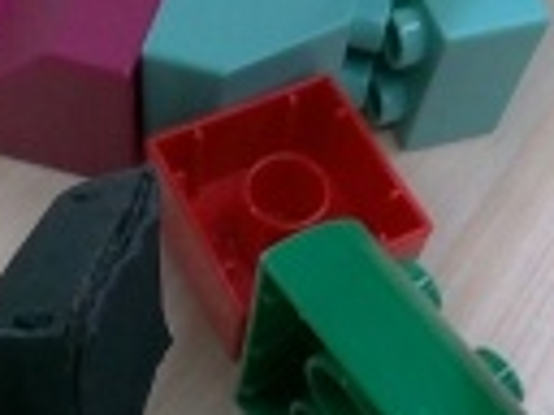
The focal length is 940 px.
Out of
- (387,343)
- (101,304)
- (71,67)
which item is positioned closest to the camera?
(101,304)

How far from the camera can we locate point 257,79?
142 mm

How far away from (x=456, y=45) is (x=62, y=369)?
94mm

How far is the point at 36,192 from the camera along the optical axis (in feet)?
0.522

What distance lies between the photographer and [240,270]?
14.1 cm

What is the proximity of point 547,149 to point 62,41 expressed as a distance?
0.091 metres

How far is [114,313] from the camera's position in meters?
0.082

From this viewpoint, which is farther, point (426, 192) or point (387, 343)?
point (426, 192)

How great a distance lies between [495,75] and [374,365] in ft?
0.238

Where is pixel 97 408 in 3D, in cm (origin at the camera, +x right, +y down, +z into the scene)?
(-1.5, 1.7, 7.8)

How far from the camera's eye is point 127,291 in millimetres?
87

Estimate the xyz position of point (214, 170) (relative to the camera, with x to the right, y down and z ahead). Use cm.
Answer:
(-1.0, -0.6, 14.7)

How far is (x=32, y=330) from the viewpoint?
7.4cm

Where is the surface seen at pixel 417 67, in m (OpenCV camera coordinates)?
(0.023, -0.023, 0.154)

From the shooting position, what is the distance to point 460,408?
0.096 metres

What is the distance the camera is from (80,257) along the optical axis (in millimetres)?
84

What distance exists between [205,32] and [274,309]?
5.0 cm

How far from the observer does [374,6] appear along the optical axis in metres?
0.148

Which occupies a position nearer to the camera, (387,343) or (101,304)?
(101,304)

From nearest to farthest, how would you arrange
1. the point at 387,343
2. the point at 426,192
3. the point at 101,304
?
1. the point at 101,304
2. the point at 387,343
3. the point at 426,192

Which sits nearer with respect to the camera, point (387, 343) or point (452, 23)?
point (387, 343)

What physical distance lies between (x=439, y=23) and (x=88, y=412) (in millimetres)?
92
